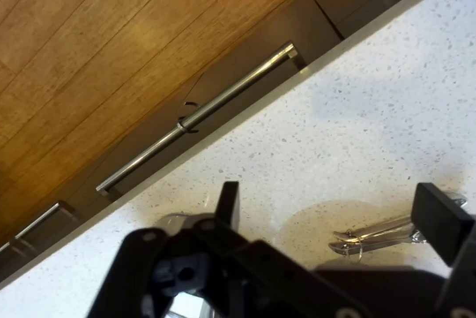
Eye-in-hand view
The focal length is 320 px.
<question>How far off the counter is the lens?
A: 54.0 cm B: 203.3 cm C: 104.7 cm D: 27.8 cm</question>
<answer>D</answer>
